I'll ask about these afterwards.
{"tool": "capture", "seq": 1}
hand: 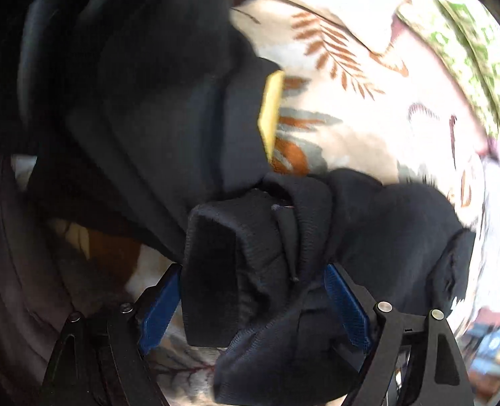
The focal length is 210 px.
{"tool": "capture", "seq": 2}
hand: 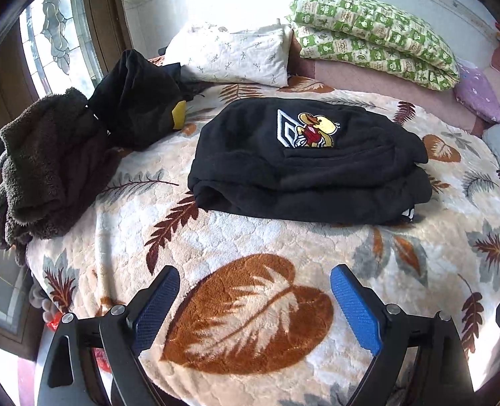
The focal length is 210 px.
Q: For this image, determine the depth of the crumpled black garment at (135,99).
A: About 13.1 inches
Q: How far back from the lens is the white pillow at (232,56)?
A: About 16.9 inches
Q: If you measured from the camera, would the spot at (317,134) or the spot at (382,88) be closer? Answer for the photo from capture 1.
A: The spot at (317,134)
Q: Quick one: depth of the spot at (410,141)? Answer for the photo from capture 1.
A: About 10.5 inches
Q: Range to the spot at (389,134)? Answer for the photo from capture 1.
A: About 9.8 inches
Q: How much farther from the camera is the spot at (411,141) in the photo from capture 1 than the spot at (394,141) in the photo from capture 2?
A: 2.5 inches
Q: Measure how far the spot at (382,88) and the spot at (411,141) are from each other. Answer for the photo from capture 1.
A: About 4.1 inches
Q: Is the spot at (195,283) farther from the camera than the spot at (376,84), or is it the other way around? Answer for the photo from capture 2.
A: The spot at (376,84)
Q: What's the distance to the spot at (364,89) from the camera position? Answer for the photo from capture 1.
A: About 9.5 inches
